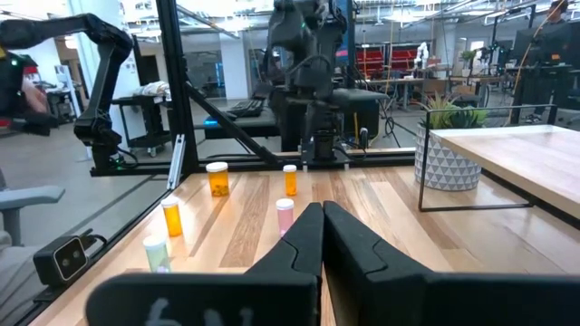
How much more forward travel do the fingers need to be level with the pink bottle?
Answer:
30.0 centimeters.
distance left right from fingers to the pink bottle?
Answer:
Left by 2.9 centimeters.
